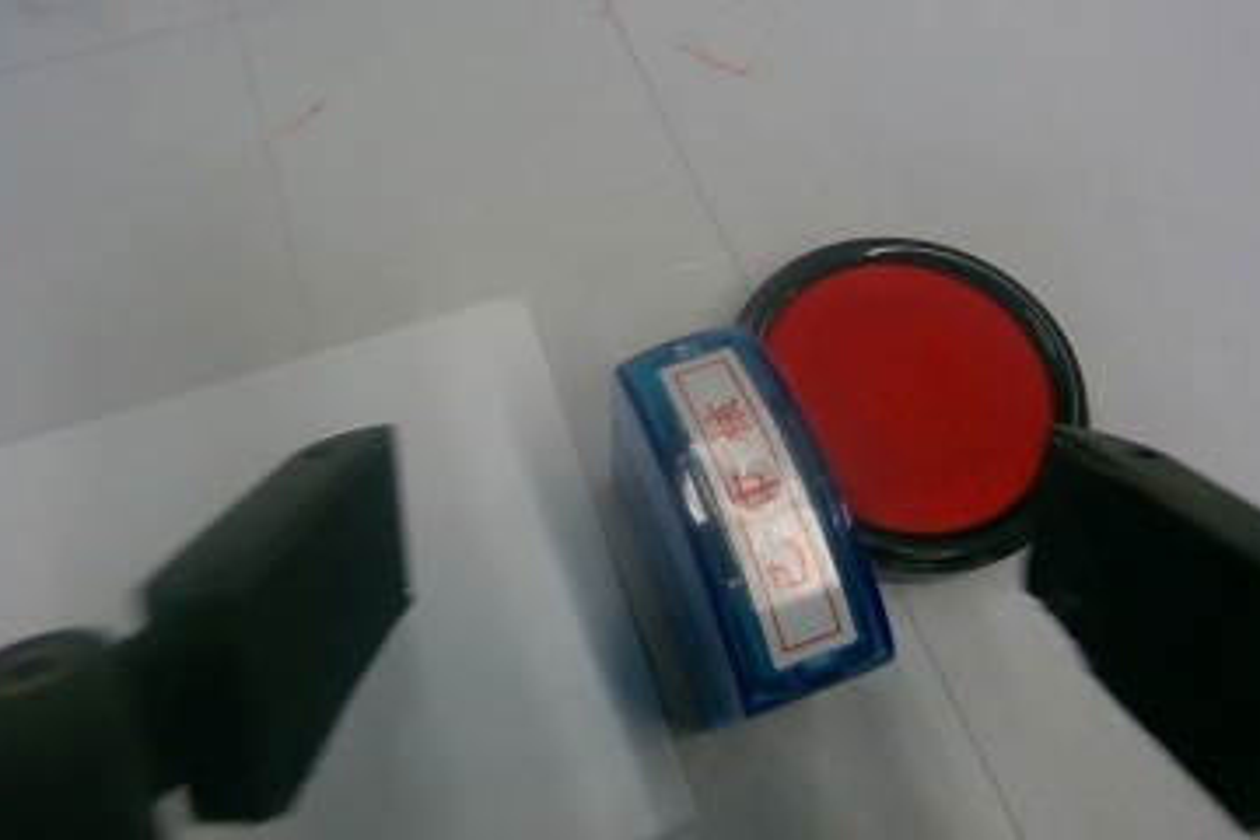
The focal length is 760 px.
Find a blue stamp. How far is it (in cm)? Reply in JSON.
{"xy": [754, 526], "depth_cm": 8.7}
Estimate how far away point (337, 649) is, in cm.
7.8
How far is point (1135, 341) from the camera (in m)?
0.16
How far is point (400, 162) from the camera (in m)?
0.18
